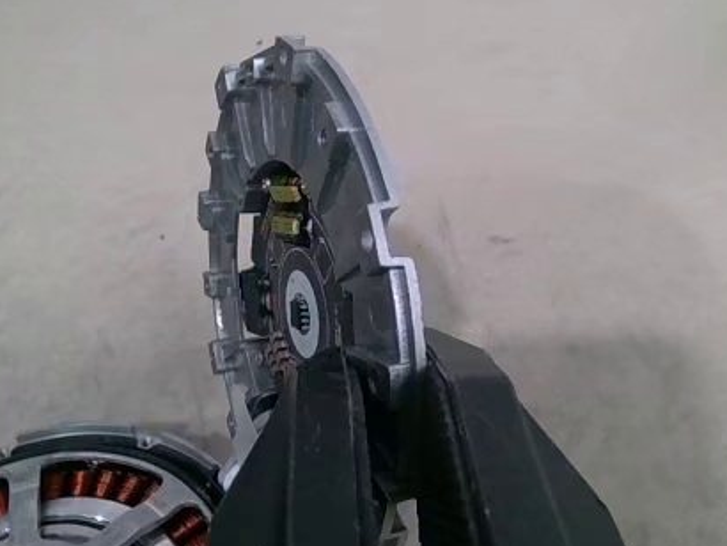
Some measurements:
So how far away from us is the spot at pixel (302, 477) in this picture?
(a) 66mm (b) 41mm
a
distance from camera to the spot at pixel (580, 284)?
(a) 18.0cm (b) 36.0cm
a
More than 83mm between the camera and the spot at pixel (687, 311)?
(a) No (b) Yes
b
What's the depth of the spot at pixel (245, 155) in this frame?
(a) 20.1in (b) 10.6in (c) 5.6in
c
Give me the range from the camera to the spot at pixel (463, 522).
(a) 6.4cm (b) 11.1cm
a
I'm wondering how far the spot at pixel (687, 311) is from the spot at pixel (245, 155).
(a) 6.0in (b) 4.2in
b
